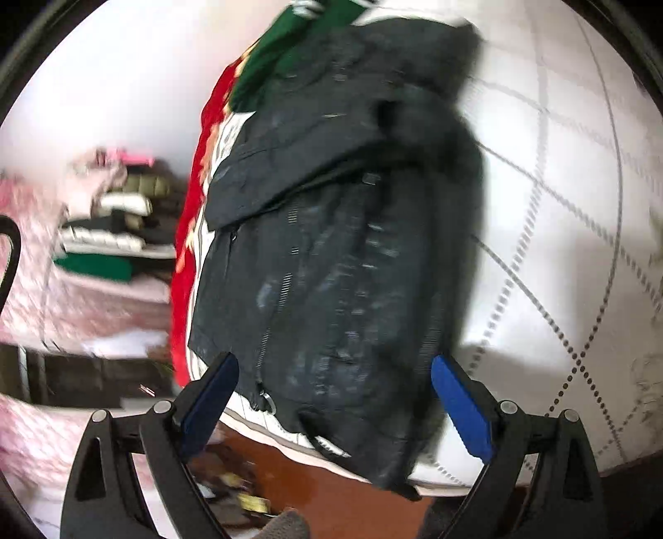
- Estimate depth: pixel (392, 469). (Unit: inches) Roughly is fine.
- Close to 5 inches.
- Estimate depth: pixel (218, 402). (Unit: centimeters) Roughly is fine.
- It's about 8 centimeters away.
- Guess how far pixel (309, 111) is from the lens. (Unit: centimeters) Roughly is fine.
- Roughly 21 centimeters from the viewpoint.
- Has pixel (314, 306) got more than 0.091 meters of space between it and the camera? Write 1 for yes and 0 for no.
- 1
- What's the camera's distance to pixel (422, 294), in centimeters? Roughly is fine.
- The camera is 13 centimeters from pixel (422, 294).
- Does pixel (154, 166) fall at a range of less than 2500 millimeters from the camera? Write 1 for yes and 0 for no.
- 1
